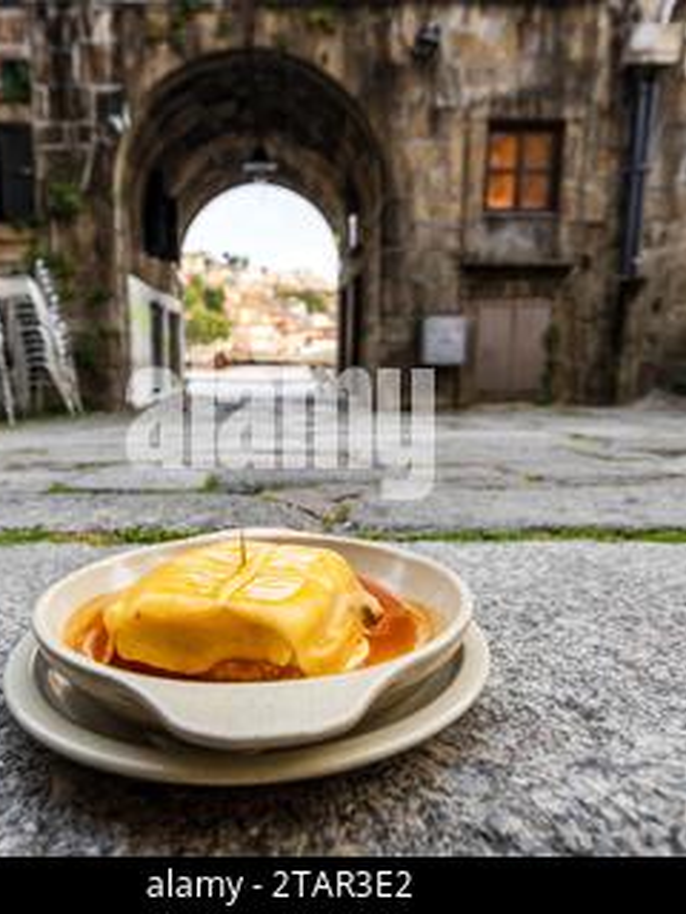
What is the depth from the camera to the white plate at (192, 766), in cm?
43.4
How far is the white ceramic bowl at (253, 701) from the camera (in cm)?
41.5
